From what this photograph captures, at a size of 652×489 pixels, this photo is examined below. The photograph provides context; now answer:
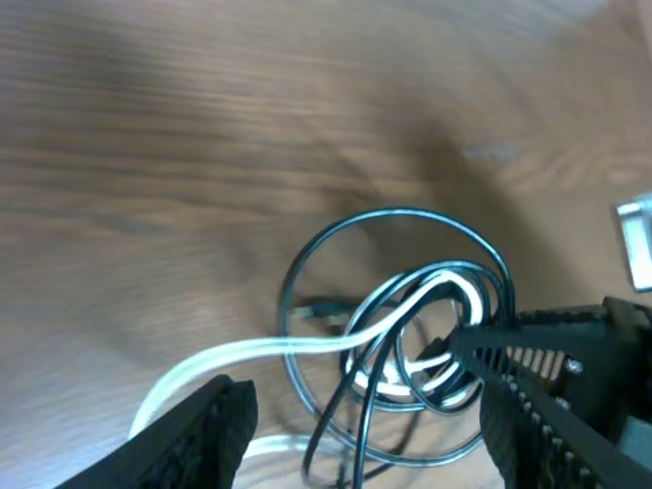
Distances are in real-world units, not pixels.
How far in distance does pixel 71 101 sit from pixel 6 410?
0.544 ft

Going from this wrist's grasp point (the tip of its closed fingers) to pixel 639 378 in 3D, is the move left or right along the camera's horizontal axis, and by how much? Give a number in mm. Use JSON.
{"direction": "right", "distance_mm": 127}

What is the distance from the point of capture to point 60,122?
0.854 feet

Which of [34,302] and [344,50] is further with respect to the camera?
[344,50]

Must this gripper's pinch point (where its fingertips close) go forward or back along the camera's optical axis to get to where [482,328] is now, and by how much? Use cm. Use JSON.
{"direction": "forward", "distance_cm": 13.5}

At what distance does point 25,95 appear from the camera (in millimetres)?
255

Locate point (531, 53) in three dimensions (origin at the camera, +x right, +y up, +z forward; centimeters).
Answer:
(25.1, 23.4, 51.4)

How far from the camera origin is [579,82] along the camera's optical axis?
558 millimetres

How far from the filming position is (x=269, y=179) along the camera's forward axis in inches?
12.37

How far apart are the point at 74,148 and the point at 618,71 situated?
72.2 centimetres

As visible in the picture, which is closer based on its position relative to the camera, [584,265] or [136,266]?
[136,266]

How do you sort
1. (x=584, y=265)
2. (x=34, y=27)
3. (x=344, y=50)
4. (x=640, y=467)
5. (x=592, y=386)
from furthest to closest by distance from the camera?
(x=584, y=265) → (x=344, y=50) → (x=34, y=27) → (x=592, y=386) → (x=640, y=467)

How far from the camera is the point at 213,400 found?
86 mm

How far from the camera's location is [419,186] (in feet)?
1.249

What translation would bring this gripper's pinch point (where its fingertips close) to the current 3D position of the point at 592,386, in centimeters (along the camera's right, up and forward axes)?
(11.4, -3.2, 9.6)

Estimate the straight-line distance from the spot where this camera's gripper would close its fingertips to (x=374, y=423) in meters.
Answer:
0.241

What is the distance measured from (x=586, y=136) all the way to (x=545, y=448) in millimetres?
584

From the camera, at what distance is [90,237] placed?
0.256m

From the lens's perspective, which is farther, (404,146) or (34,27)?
(404,146)

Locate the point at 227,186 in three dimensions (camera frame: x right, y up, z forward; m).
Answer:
(-0.064, 0.038, 0.299)

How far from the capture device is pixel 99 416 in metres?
0.241

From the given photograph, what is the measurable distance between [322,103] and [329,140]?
3.0cm

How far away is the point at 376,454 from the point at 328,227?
16.0 centimetres

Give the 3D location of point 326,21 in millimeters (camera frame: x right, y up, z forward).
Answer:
(1, 186, 367)

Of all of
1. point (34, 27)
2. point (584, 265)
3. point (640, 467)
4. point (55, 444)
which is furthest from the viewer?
point (584, 265)

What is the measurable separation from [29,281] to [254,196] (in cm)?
13.3

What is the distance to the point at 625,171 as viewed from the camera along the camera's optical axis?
574 millimetres
